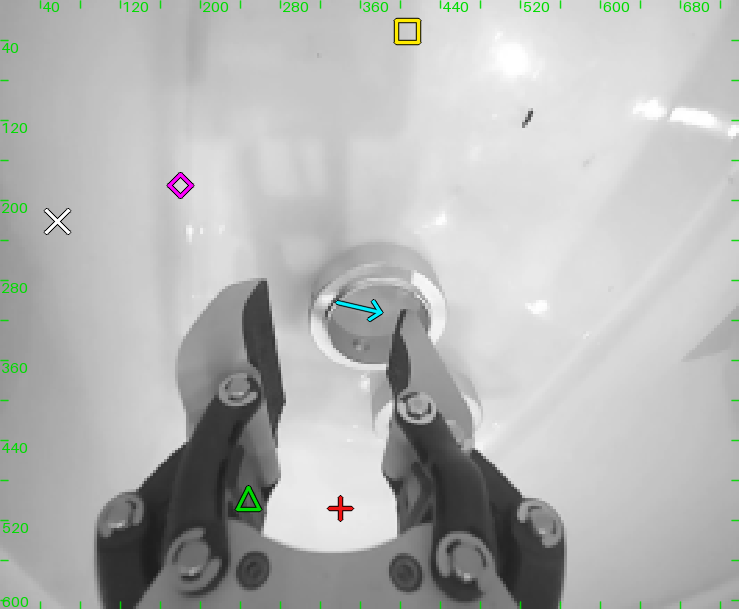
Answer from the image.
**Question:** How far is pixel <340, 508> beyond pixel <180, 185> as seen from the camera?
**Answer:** Roughly 14.5 cm

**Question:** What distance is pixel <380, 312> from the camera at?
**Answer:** Roughly 14.2 cm

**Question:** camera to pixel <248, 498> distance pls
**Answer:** Roughly 7.6 cm

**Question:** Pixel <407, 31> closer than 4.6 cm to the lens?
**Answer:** Nope

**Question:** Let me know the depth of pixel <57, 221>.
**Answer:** Roughly 10.8 cm

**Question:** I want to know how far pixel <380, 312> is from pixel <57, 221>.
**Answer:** Roughly 11.9 cm

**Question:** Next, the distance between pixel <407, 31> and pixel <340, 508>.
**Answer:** Roughly 27.1 cm

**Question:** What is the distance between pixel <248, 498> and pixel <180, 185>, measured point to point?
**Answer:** Roughly 9.3 cm

